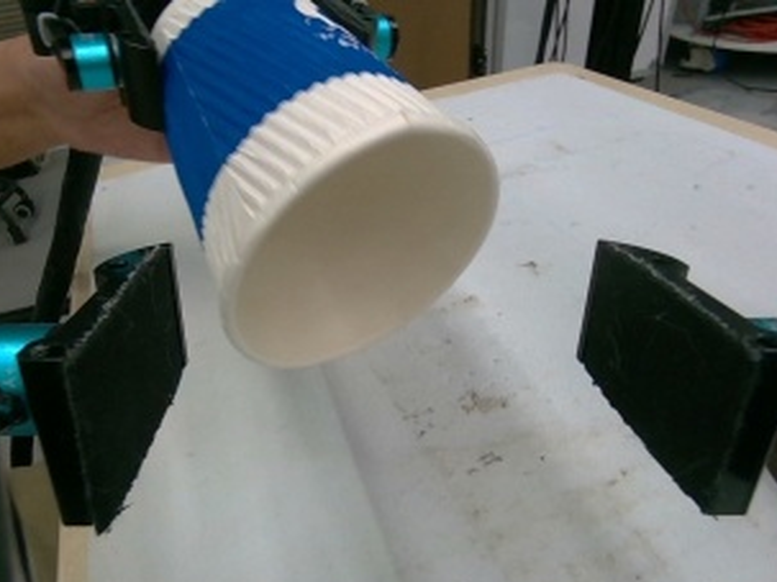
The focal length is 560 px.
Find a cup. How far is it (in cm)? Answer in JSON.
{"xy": [339, 180], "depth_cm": 11.2}
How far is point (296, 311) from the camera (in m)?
0.13
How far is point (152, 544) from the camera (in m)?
0.22
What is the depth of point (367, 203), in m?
0.12
